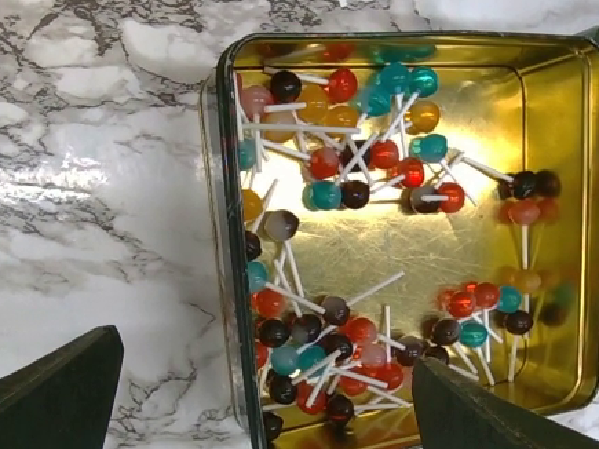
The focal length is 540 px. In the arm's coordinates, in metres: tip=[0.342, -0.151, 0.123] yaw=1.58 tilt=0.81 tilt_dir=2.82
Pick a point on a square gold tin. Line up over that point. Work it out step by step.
Square gold tin: at (522, 98)
Going straight down, the gripper lands at: (195, 319)
Gap right in the image ≈ 0.169 m
Gap up in the image ≈ 0.109 m
Image right, in the arm's axes = (cos(yaw), sin(yaw)) = (cos(1.58), sin(1.58)) = (-0.009, 1.000)
Image up, in the arm's axes = (-sin(yaw), cos(yaw)) = (-1.000, -0.009)
Move = gap right × image right + gap up × image up = 0.169 × (-0.009, 1.000) + 0.109 × (-1.000, -0.009) = (-0.111, 0.168) m
New position = tip + move = (0.342, -0.151) + (-0.111, 0.168) = (0.231, 0.017) m
Distance to move = √((-0.111)² + 0.168²) = 0.201 m
Lined up before moving (within 0.02 m)? 0.201 ≥ 0.02, so no
